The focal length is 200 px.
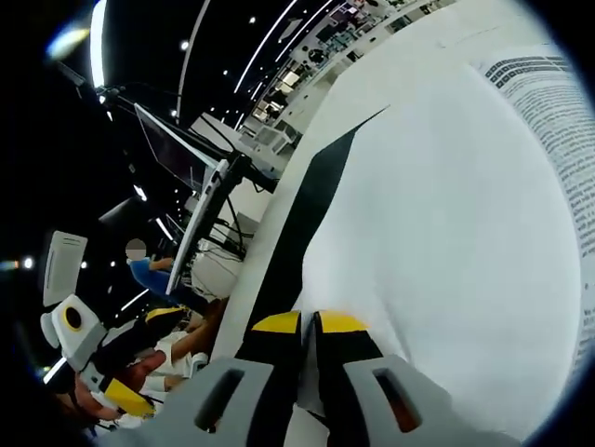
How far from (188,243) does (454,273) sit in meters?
0.346

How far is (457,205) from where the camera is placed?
8.1 centimetres

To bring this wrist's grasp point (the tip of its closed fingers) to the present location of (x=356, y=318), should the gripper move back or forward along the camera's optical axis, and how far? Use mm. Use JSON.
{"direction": "back", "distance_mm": 20}

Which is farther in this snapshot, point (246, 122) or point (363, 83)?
point (246, 122)

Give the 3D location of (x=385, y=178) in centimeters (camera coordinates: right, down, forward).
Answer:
(6.5, -4.0, 14.7)

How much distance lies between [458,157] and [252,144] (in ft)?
11.892

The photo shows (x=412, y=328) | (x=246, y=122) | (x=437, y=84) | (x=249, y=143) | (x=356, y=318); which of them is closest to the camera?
(x=412, y=328)

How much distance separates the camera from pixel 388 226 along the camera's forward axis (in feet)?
0.400

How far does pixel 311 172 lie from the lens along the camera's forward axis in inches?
11.93

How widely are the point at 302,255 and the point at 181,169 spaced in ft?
1.422

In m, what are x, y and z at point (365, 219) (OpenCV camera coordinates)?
(0.047, -0.007, 0.146)

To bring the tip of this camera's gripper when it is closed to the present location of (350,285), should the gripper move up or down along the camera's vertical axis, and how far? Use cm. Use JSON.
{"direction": "up", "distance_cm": 2.3}

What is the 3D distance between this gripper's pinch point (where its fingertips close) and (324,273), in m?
0.038

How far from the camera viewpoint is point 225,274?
1.433 metres

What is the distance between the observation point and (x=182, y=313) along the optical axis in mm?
154

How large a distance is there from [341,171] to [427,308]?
0.596 ft

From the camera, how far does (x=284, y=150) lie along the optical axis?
10.064 ft

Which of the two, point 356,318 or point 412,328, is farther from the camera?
point 356,318

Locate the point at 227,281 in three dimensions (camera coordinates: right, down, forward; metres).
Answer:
(-0.623, 0.430, 1.448)

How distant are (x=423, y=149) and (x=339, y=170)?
0.116m

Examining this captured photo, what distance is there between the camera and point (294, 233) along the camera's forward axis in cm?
24.5

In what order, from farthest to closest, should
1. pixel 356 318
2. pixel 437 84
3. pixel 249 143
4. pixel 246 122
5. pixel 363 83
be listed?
pixel 246 122 > pixel 249 143 > pixel 363 83 > pixel 437 84 > pixel 356 318

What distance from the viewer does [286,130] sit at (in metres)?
2.727

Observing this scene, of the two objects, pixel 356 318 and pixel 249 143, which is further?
pixel 249 143

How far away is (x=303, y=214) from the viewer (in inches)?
9.77

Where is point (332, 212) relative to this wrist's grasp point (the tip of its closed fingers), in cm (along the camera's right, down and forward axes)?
(2.3, -7.7, 6.6)

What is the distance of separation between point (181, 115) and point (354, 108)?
4.655 metres
